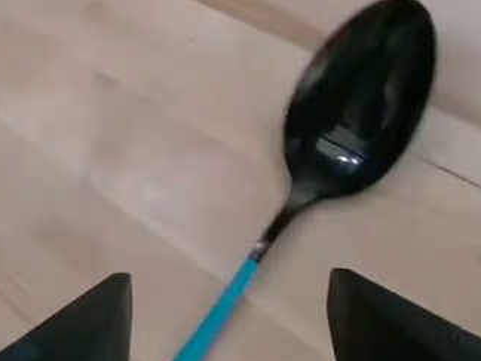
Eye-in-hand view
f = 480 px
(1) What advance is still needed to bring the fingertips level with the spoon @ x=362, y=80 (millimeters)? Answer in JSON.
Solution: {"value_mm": 46}
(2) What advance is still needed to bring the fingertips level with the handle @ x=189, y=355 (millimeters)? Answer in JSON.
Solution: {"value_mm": 50}
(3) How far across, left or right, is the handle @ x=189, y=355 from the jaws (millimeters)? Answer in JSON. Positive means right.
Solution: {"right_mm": -8}
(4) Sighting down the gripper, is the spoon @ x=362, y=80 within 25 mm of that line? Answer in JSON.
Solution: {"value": false}
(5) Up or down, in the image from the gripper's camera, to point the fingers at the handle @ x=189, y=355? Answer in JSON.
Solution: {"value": "down"}
